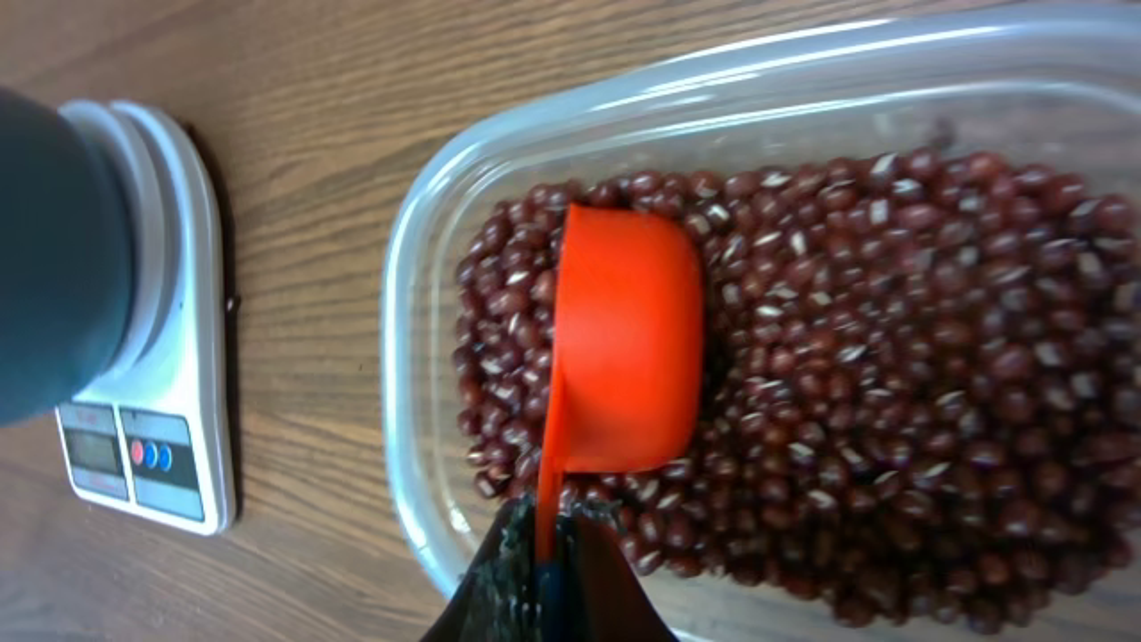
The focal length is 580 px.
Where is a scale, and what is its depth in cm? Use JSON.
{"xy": [145, 434], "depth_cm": 30.0}
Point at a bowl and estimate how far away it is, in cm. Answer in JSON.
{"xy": [826, 91], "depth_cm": 10.0}
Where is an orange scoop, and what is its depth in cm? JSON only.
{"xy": [628, 296], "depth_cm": 11.8}
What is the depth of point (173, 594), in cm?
32.8
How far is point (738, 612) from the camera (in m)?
0.173
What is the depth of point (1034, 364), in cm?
10.7
